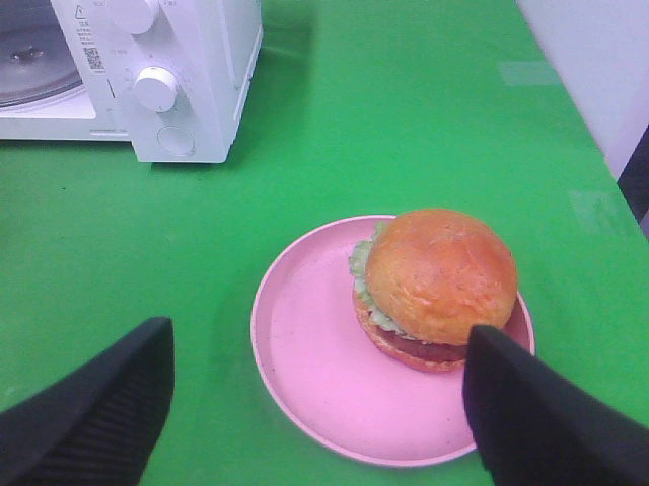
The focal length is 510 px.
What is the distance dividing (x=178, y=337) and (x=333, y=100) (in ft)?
1.14

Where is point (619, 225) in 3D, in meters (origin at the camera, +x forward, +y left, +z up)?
(0.466, -0.268, -0.001)

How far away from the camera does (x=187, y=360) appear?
15.03 inches

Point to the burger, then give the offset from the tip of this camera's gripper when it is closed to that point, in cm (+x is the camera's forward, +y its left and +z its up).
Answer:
[438,287], offset (19.7, -7.1, -0.8)

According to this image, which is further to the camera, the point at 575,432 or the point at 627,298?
the point at 627,298

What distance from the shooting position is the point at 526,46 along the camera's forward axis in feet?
2.28

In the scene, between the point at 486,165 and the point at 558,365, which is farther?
the point at 486,165

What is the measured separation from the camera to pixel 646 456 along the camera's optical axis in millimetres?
71

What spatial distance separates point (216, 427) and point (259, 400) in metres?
0.03

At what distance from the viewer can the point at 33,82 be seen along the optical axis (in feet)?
1.81

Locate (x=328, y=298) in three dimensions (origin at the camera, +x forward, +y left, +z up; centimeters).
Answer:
(41.4, -0.3, -6.0)

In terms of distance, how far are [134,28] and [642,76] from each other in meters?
0.47

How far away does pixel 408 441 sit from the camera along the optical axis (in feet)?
1.10

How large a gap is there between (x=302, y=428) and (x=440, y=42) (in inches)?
22.40

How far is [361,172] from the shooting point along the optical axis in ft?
1.72

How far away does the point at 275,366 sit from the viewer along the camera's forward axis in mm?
372

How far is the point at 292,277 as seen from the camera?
0.42 m

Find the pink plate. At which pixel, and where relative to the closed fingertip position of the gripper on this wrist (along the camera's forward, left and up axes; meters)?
[304,344], offset (0.264, 0.015, -0.060)

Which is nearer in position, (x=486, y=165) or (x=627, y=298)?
(x=627, y=298)
